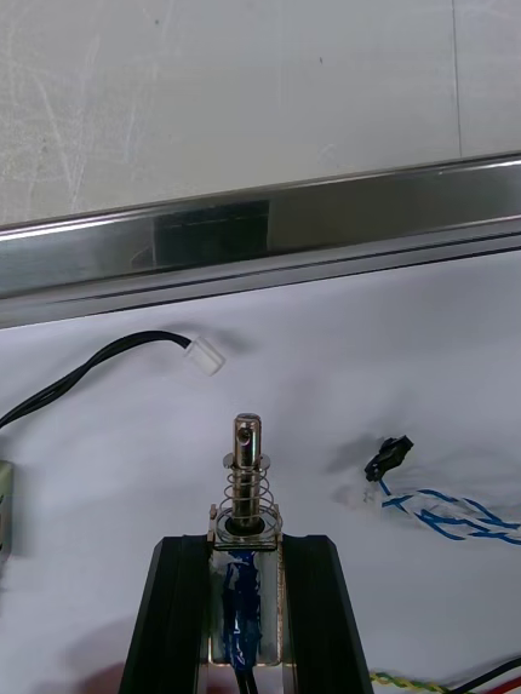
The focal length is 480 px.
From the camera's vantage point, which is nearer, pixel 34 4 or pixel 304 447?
pixel 34 4

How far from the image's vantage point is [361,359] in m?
0.126

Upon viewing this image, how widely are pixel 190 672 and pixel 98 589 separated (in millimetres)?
80

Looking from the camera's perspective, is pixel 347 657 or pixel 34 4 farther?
pixel 34 4

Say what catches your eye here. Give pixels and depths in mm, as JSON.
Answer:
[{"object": "tray", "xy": [259, 234], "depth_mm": 85}]

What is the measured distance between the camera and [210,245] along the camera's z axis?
8.5 centimetres

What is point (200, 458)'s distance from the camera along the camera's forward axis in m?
0.129

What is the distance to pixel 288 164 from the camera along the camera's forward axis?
0.111 m

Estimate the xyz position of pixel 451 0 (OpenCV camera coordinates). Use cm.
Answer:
(4.4, -7.9, 10.5)

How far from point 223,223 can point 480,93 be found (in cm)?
7.6

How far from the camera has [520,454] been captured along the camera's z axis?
140 millimetres

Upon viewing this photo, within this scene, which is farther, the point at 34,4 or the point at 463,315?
the point at 463,315

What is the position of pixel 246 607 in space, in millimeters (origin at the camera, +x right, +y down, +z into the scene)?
(-3, 49, 92)

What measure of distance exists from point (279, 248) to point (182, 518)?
0.085 metres

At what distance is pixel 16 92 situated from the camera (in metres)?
0.101

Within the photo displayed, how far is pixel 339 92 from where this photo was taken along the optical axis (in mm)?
108

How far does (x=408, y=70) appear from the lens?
10.8 cm

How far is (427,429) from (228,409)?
5.6 cm
